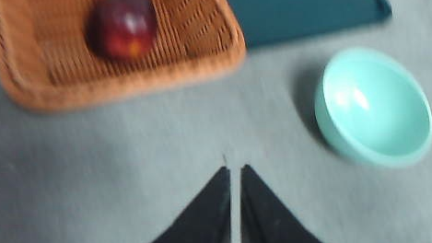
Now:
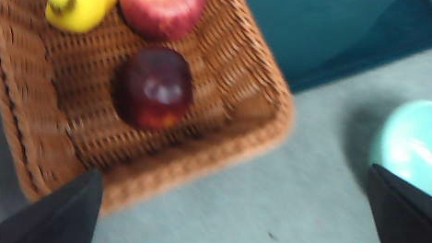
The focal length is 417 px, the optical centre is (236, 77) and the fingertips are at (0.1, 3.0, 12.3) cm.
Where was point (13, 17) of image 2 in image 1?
out of view
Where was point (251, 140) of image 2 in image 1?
[205, 62]
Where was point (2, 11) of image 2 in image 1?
out of view
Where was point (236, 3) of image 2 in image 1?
out of view
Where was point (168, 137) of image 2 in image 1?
[132, 66]
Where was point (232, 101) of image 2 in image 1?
[192, 41]
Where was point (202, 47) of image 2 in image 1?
[168, 1]
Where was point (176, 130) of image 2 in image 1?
[140, 62]
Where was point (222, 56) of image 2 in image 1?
[185, 6]
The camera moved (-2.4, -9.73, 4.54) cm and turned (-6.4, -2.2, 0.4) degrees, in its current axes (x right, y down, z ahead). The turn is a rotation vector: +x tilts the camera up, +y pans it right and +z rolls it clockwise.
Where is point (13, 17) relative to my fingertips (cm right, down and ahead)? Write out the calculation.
Match in image 1: out of view, so can't triangulate
Depth ≈ 31.6 cm
Right of the camera = (x - centre x) * depth / focal length = (13 - 236) * 31.6 / 417 = -16.9 cm
Down from the camera = (y - centre y) * depth / focal length = (17 - 77) * 31.6 / 417 = -4.5 cm
Offset = (right, down, depth) - fingertips = (-16.9, -4.5, 31.6) - (0.1, 3.0, 12.3) = (-17.0, -7.5, 19.3) cm
Between the fingers? no
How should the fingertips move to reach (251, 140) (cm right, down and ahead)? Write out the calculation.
Match in image 1: (205, 62)
Lens distortion: small
Without the rotation = (205, 62) rotated by (6.4, 2.2, -0.4) degrees = (221, 15)
Disparity in y = 15 - 140 = -125 px
Pixels from centre = 15 - 77 = -62 px
Depth = (focal length * move down - pixels from centre * move ahead) / disparity = (417 * (-9.73) - (-62) * 4.54) / (-125) = (-4057.41 - (-281.48)) / (-125) = -3775.93 / (-125) = 30.2 cm
Right of the camera = (x - centre x) * depth / focal length = (251 - 236) * 30.2 / 417 = 1.1 cm
Down from the camera = (y - centre y) * depth / focal length = (140 - 77) * 30.2 / 417 = 4.6 cm
Offset = (right, down, depth) - fingertips = (1.1, 4.6, 30.2) - (0.1, 3.0, 12.3) = (1.0, 1.6, 17.9) cm
Between the fingers? no
